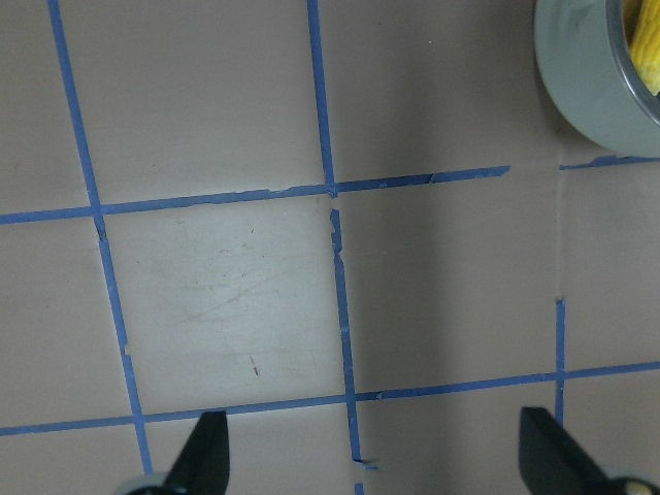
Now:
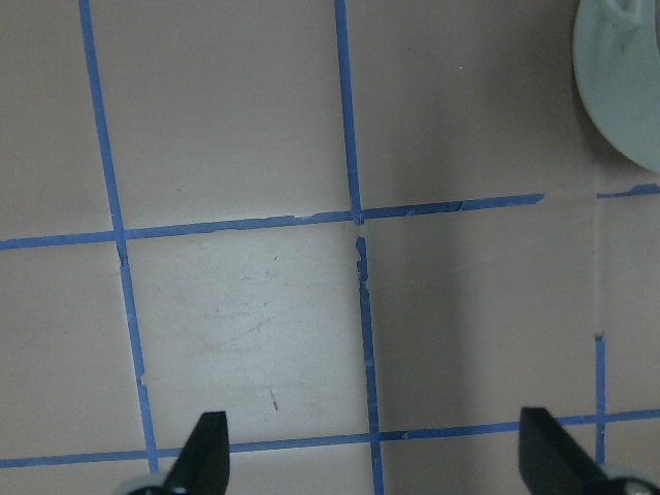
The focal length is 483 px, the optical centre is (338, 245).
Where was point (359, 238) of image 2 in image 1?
[333, 211]
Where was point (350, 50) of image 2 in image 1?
[321, 23]
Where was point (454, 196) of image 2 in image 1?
[424, 169]
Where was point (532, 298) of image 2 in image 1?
[498, 265]
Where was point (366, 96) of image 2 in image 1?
[338, 70]
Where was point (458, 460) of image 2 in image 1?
[428, 417]
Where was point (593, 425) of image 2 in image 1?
[553, 382]
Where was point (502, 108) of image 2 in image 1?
[471, 82]
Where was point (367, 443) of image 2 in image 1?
[343, 404]
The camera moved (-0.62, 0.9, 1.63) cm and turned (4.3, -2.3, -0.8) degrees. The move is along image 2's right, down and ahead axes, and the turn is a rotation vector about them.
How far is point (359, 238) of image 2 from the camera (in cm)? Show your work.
In image 1: (333, 211)
Lens distortion: small
Without the rotation = (333, 211) rotated by (-4.3, 2.3, 0.8) degrees = (353, 247)
Parallax in y = 247 − 238 = 9 px, too small to triangulate
Depth by eye ≈ 47.6 cm
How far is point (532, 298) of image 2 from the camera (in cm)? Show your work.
In image 1: (498, 265)
Lens distortion: small
Without the rotation = (498, 265) rotated by (-4.3, 2.3, 0.8) degrees = (520, 304)
Parallax in x = 520 − 532 = -12 px
Pixels from centre = 520 − 338 = 182 px
Depth = (focal length × move right − pixels from centre × move ahead) / parallax = (483 × (-0.62) − 182 × 1.63) / (-12) = (-299.46 − 296.66) / (-12) = -596.12 / (-12) = 49.7 cm
